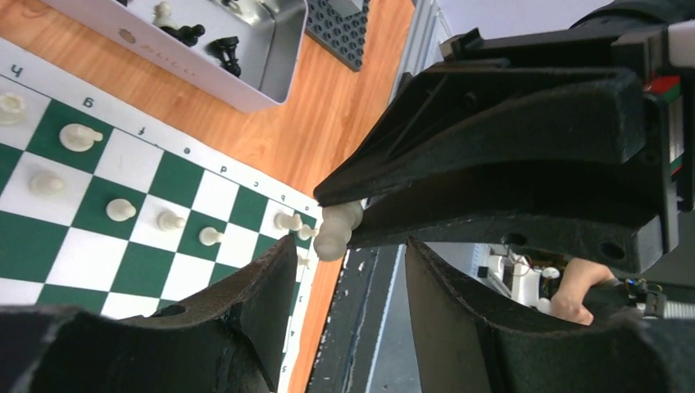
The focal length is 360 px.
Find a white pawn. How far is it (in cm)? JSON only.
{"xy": [78, 137], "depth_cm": 22.8}
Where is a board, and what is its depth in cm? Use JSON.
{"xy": [88, 261], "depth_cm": 23.7}
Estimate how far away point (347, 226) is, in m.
0.151
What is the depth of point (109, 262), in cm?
24.7
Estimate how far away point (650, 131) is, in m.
0.095
